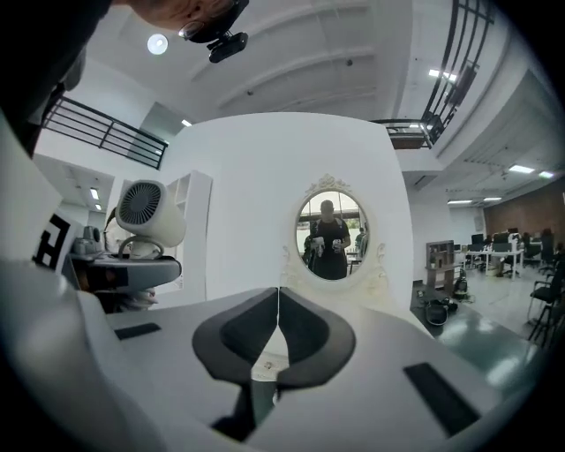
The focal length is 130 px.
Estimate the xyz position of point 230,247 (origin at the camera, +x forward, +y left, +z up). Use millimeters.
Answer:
(1091, 440, -207)

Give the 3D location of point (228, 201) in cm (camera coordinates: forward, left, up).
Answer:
(118.2, 50.2, 20.5)

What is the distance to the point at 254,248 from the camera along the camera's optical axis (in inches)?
38.83

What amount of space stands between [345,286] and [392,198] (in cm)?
60.0

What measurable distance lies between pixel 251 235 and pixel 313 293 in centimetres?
61.4

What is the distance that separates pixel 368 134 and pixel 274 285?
1286 millimetres

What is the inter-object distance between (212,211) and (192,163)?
1.003 metres

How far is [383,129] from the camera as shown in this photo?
0.730 metres

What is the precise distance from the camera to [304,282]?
793 mm

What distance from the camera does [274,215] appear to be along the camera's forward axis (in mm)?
954

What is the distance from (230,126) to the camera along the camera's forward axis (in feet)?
4.621

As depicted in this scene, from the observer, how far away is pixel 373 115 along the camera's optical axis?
120.70 inches

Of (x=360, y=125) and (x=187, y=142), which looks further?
(x=187, y=142)

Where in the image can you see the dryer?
[148, 215]

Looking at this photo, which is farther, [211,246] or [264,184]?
[211,246]

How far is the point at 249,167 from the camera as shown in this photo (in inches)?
44.68

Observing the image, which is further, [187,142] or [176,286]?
[187,142]

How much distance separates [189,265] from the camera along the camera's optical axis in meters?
1.058
